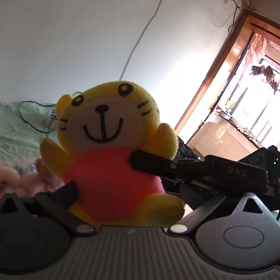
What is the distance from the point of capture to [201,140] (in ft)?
7.27

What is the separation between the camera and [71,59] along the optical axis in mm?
548

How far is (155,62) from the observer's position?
872mm

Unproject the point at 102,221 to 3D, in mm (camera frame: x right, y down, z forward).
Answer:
(-31, 69, 120)

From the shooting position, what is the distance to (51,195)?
0.292 feet

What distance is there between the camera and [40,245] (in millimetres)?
41

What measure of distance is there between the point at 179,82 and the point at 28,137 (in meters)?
1.09

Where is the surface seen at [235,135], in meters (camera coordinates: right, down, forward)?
(1.274, -0.062, 1.866)

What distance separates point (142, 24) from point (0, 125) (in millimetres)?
740

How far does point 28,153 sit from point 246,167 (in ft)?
1.45

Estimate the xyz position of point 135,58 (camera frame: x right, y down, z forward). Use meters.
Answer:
(-0.019, -0.430, 0.759)

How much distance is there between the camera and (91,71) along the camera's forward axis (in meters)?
0.65

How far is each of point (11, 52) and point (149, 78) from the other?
77.4 centimetres

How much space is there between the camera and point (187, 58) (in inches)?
40.69

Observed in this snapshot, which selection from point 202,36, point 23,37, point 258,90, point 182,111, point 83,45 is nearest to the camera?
point 23,37

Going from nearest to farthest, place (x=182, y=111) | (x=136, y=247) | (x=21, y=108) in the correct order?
1. (x=136, y=247)
2. (x=21, y=108)
3. (x=182, y=111)

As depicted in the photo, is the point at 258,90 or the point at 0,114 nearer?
the point at 0,114

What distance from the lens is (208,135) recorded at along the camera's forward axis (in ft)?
7.03

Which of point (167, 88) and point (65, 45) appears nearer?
point (65, 45)

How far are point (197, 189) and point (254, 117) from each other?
7.313 feet

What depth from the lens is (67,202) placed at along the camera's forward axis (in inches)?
4.10

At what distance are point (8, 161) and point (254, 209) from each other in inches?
17.20
